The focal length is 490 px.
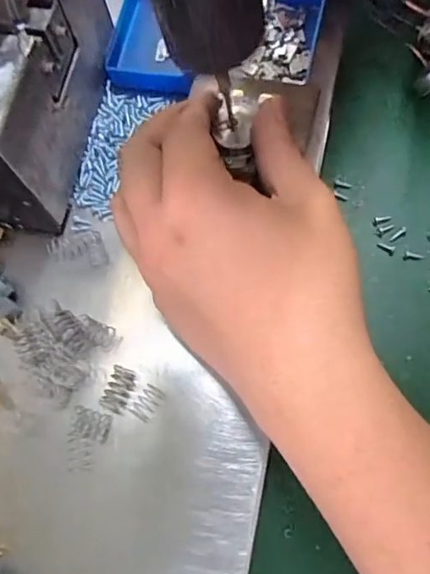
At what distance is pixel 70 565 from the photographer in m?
0.221

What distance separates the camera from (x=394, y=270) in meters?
0.269

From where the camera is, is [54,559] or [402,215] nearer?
[54,559]

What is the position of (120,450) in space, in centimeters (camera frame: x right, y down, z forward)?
(-4.4, 7.6, 22.5)

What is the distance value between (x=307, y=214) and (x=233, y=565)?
0.150 meters

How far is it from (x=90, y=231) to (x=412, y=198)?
177mm

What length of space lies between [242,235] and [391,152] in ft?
0.506

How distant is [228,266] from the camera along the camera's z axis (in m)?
0.177

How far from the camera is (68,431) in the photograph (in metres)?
0.231

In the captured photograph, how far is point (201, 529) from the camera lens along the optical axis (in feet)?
0.697

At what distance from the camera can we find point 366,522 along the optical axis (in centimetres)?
17.4

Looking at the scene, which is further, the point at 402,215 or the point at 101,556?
the point at 402,215

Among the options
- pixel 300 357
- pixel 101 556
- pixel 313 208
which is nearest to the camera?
pixel 300 357

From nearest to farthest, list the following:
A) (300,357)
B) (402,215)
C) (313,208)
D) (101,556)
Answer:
(300,357) → (313,208) → (101,556) → (402,215)

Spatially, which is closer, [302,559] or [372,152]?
[302,559]

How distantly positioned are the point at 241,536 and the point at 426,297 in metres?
0.151

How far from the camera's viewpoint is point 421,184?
0.280 metres

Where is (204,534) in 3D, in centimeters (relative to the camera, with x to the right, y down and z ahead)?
(-0.5, 10.8, 21.2)

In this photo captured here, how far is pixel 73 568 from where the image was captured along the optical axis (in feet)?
0.723

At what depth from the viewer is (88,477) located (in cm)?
22.6

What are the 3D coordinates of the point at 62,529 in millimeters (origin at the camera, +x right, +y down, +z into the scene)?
(-72, 114, 226)

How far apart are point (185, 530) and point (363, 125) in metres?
0.237
